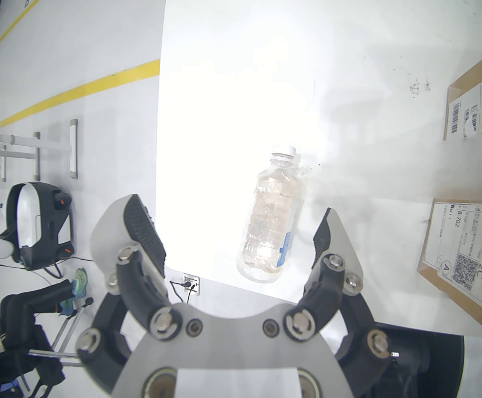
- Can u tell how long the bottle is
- about 215 mm
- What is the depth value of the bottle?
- about 284 mm
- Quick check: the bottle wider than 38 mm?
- yes
